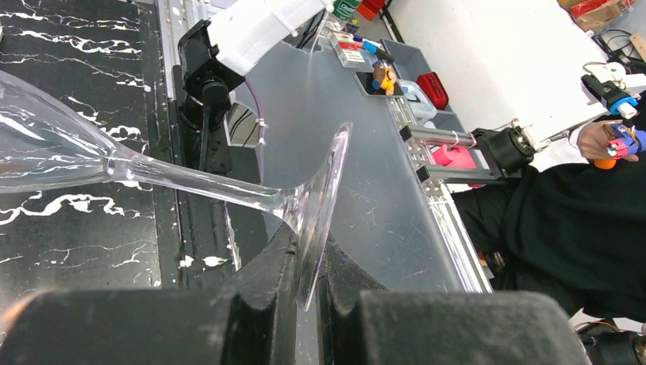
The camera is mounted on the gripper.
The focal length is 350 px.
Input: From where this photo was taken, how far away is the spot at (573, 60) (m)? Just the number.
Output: 1.846
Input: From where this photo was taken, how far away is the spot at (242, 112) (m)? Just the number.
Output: 0.589
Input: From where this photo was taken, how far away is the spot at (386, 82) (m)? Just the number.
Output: 0.818
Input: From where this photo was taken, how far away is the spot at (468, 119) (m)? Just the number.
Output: 2.289
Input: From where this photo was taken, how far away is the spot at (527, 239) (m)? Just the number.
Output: 0.885
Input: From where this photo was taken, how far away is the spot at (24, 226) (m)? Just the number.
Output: 0.351
